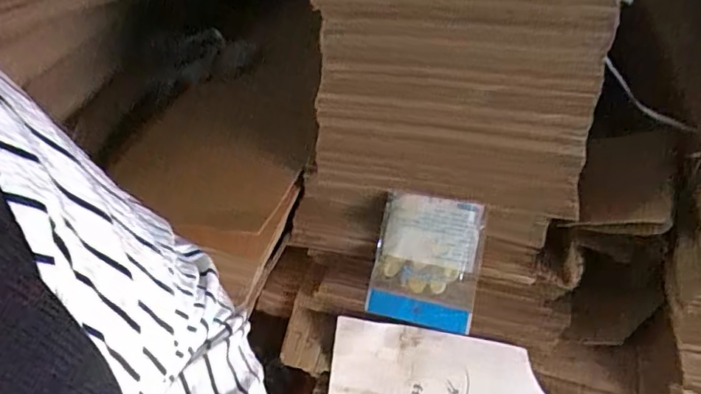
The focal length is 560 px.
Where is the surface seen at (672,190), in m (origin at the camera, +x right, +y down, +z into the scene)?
(0.371, -0.007, 0.644)

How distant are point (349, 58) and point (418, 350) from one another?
16.00 inches

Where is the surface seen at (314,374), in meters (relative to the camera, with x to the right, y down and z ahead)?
(-0.052, 0.260, 0.818)

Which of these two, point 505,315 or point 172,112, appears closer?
point 505,315

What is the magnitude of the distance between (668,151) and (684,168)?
25mm

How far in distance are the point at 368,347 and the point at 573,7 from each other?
0.51 metres

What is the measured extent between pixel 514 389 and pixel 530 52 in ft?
1.46

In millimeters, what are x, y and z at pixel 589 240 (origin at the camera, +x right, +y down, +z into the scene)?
(307, 56, 718)

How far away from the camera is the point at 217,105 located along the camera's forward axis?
0.90m

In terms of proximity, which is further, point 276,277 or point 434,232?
point 276,277

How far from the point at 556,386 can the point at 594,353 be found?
0.07 m

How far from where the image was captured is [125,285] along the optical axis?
24.0 cm

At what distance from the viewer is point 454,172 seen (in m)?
0.70

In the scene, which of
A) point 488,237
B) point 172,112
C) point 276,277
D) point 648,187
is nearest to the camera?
point 648,187

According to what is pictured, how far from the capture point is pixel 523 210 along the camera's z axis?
2.250ft

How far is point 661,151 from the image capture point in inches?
25.49

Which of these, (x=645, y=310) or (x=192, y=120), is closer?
(x=645, y=310)

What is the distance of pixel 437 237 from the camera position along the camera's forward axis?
0.72 meters

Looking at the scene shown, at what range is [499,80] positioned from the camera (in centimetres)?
61.5

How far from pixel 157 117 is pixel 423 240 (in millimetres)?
540

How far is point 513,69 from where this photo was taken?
1.970ft

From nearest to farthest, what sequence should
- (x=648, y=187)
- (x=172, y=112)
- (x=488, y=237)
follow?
(x=648, y=187) < (x=488, y=237) < (x=172, y=112)

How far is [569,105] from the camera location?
61.1 cm
